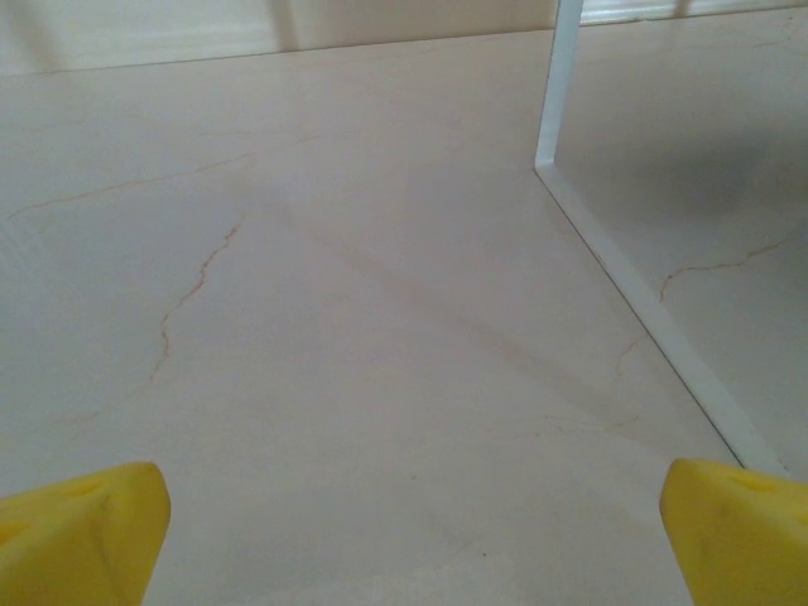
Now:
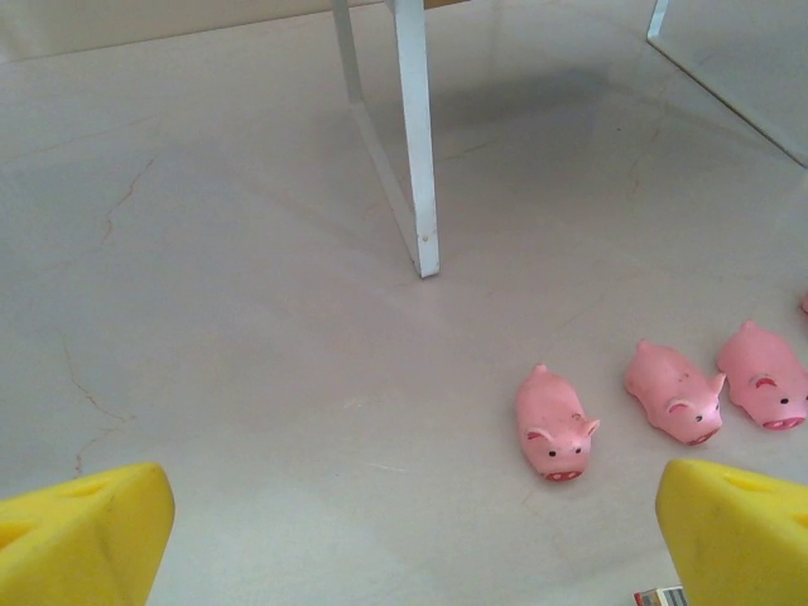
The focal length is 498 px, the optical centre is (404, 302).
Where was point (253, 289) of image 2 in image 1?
[448, 524]
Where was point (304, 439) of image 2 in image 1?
out of view
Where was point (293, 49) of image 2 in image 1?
[424, 82]
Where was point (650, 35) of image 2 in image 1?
out of view
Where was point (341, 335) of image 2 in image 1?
out of view
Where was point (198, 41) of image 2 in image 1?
[291, 62]
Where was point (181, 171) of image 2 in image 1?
[281, 252]
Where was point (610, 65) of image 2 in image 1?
out of view
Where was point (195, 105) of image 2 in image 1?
[293, 148]
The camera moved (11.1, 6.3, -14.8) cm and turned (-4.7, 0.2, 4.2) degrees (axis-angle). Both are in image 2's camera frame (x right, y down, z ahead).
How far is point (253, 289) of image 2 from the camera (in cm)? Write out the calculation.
Same point in image 1: (448, 524)
Lens distortion: small
With the camera's turn undone = (448, 524) rotated by (4.7, -0.2, -4.2) degrees = (459, 473)
Shift in x = 459 - 253 = 206 px
Pixels from centre = 459 - 404 = 55 px
Depth = (focal length * move right - pixels from centre * move ahead) / shift = (498 * 11.1 - 55 * (-14.8)) / 206 = (5527.8 - (-814)) / 206 = 6341.8 / 206 = 30.8 cm
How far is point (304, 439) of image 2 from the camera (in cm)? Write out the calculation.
Same point in image 1: out of view, so can't triangulate
Depth by eye ~ 24.7 cm
